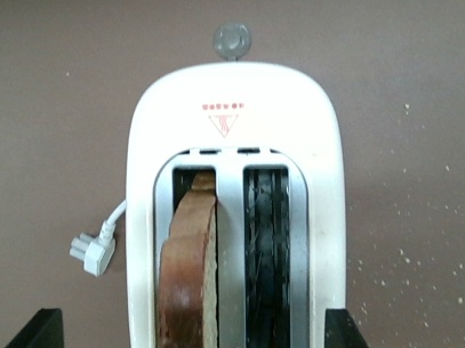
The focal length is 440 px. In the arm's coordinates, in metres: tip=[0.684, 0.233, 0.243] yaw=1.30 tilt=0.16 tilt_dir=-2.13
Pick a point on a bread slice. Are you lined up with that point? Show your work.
Bread slice: at (187, 306)
Spot straight below the gripper: (206, 297)
Gap right in the picture ~ -0.007 m
Gap up in the picture ~ -0.003 m
Picture right, in the arm's axes = (cos(yaw), sin(yaw)) = (cos(1.30), sin(1.30)) = (0.267, 0.964)
Picture up, in the arm's axes = (-sin(yaw), cos(yaw)) = (-0.964, 0.267)
Move = gap right * picture right + gap up * picture up = -0.007 * (0.267, 0.964) + (-0.003) * (-0.964, 0.267) = (0.001, -0.008) m
Target = tip + move = (0.684, 0.233) + (0.001, -0.008) = (0.685, 0.225) m
Distance to move = sqrt(0.001**2 + (-0.008)**2) = 0.008 m
Lined up (within 0.02 m)? 0.008 < 0.02, so yes
